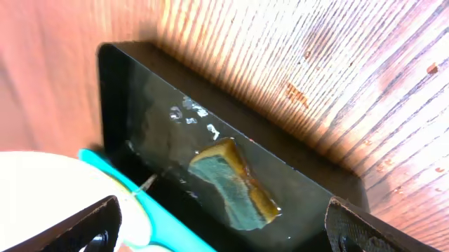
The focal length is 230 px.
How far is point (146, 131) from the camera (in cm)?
29.5
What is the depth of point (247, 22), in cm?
16.7
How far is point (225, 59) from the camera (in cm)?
19.1
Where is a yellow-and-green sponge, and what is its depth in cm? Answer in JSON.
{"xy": [231, 185], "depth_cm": 22.3}
